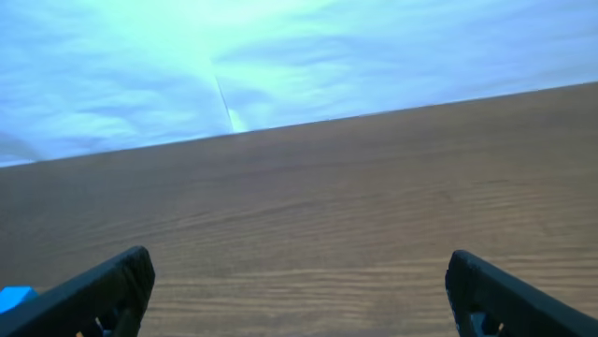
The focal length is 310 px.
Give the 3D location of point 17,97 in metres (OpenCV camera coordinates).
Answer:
(-0.609, -0.161, 0.660)

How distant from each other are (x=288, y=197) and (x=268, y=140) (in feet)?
0.646

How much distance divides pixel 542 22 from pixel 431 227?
0.456 metres

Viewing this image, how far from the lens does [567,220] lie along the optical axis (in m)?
0.347

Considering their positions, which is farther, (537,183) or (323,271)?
(537,183)

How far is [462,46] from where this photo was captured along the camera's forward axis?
56.5cm

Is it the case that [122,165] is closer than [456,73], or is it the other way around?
[456,73]

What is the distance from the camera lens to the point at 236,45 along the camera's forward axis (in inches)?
22.75

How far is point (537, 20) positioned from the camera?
534 mm

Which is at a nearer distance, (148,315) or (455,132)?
(148,315)

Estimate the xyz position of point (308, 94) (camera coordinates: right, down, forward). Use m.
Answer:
(0.023, -0.160, 0.631)

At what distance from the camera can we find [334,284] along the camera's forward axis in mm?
336

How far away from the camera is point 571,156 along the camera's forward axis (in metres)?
0.432

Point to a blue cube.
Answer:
(14, 299)

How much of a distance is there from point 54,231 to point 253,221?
35.7 centimetres

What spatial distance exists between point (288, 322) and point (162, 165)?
458 mm

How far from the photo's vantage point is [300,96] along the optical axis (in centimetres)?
63.6

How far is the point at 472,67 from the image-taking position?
23.13 inches
